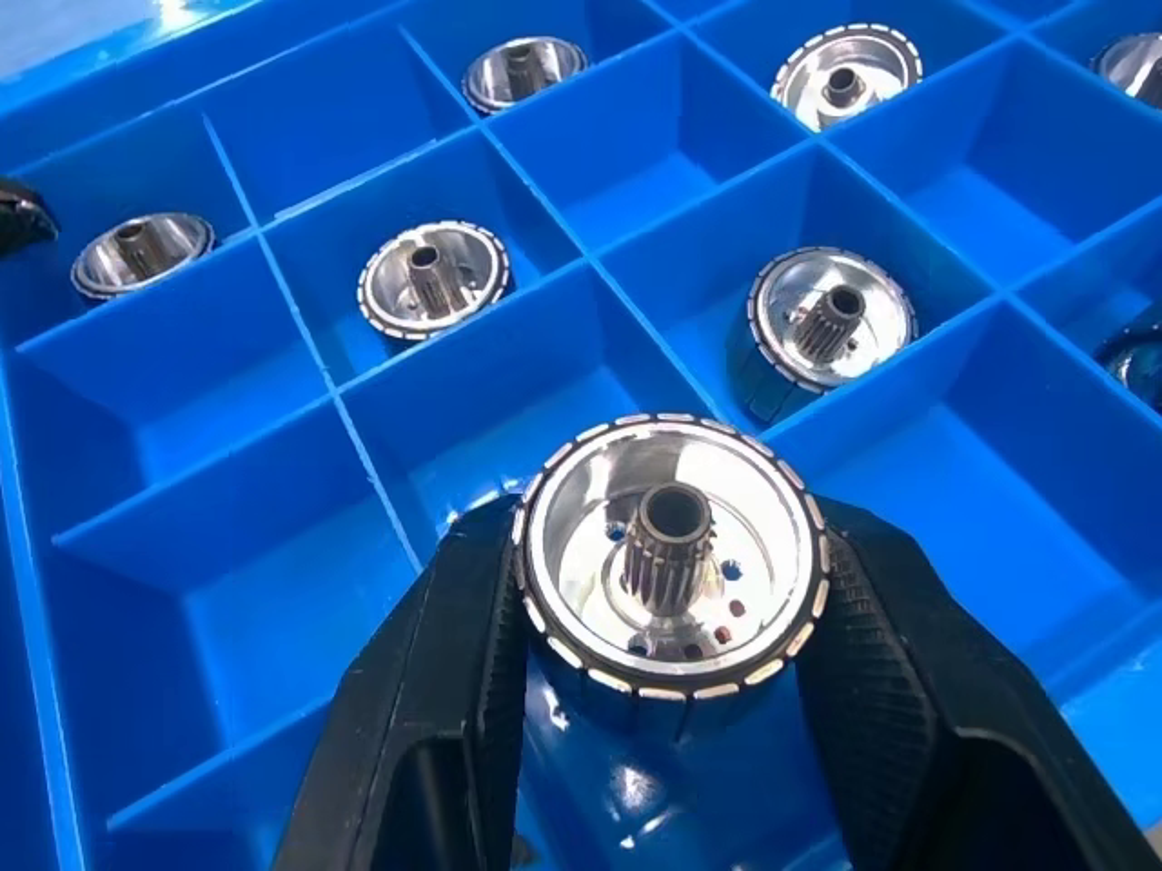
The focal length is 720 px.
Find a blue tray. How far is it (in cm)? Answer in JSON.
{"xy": [236, 476], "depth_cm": 12.9}
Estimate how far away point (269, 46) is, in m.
0.18
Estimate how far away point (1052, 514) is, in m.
0.13
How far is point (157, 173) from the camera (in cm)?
17.9
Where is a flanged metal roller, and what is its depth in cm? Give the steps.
Pixel: (672, 561)
Endpoints: (616, 421), (733, 710)
Apparent size = √((733 - 616)² + (710 - 421)²) = 312 px
Real size ≈ 3.6 cm
Distance = focal length × real size / apparent size = 720 × 3.6 / 312 = 8.3 cm
